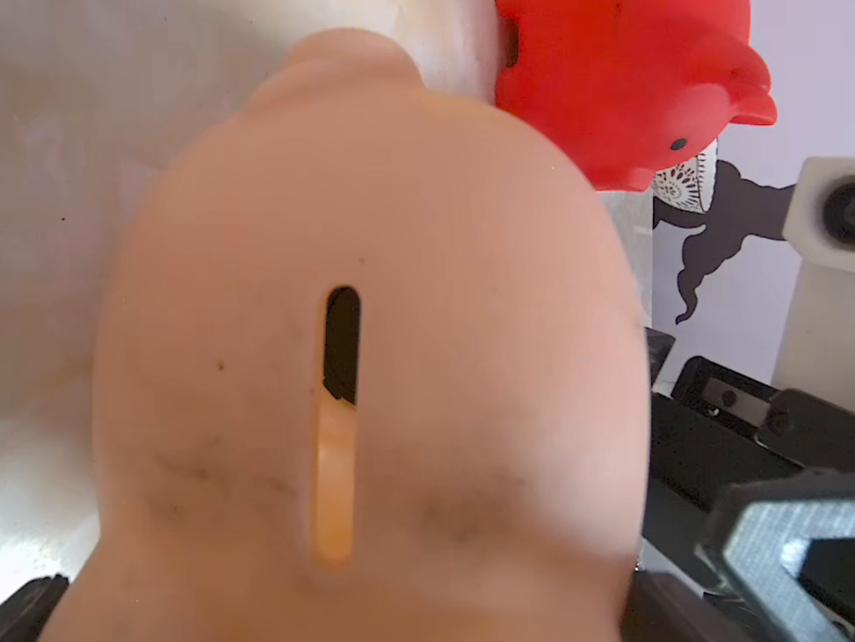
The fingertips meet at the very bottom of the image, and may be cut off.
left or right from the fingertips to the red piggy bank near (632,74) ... Right.
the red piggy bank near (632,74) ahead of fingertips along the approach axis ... 19.8 centimeters.
